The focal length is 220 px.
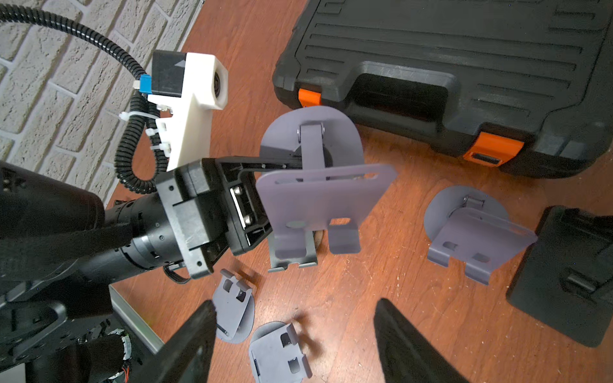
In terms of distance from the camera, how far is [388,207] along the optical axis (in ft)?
1.01

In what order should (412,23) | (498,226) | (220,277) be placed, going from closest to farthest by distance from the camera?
1. (498,226)
2. (412,23)
3. (220,277)

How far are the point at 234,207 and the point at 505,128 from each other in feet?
0.86

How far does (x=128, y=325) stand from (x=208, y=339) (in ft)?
1.51

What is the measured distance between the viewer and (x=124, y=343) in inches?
15.09

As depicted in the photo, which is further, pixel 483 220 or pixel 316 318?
pixel 316 318

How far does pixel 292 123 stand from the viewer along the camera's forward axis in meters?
0.18

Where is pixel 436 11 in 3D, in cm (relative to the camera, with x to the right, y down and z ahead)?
(15.3, -19.8, 26.2)

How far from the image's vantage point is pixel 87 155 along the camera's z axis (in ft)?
1.59

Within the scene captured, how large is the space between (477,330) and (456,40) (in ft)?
1.00

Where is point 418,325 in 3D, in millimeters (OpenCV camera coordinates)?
(134, 150, 271)

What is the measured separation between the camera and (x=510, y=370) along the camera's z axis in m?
0.24

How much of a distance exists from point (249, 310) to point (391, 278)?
213mm

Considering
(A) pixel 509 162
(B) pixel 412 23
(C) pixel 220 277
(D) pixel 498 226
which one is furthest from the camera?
(C) pixel 220 277

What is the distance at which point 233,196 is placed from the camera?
158 millimetres

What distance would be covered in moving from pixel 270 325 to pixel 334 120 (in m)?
0.29

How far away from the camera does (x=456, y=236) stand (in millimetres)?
232

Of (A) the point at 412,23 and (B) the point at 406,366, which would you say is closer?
(B) the point at 406,366

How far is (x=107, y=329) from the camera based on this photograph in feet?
1.31

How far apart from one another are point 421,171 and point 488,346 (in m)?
0.20

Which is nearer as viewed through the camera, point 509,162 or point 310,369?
point 509,162

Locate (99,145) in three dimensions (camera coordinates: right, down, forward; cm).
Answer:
(-50.2, -10.3, 50.1)

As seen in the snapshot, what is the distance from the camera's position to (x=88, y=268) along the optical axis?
0.15 meters
